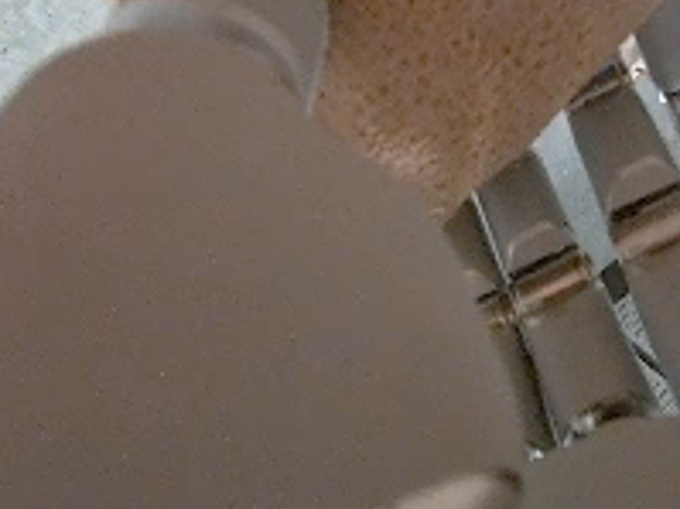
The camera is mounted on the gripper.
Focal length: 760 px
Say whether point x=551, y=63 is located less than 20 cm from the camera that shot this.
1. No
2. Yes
2.

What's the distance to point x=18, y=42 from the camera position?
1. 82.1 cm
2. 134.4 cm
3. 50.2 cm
1.

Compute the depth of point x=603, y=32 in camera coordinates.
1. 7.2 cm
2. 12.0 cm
2.

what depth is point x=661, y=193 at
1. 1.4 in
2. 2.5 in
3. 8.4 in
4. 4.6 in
4.

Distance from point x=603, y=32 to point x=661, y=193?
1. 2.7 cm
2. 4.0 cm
1.

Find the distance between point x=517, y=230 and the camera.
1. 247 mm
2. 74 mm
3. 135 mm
3.

